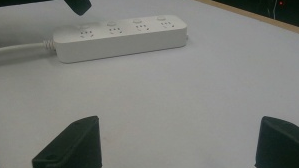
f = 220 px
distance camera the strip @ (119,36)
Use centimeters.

30.7 centimeters

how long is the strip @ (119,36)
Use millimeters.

192 millimeters

